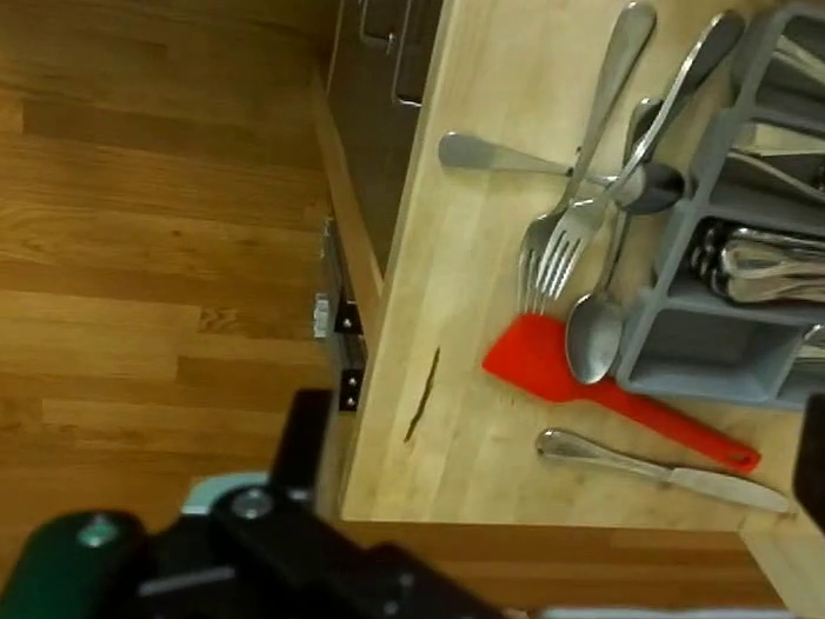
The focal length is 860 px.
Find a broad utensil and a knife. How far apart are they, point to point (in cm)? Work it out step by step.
Broad utensil: at (638, 17), depth ≈ 48.4 cm
Knife: at (560, 444), depth ≈ 64.3 cm
Difference in the image plane ≈ 26.2 cm
Depth difference = 64.3 − 48.4 = 15.9 cm
Total distance = √(difference in the image plane² + depth difference²) = √(26.2² + 15.9²) = 30.6 cm
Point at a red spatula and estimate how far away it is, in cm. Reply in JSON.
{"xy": [523, 361], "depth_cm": 59.4}
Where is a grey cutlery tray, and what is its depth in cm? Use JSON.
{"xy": [706, 346], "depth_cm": 60.8}
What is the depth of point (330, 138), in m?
1.101
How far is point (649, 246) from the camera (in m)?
0.568
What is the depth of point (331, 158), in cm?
107.4
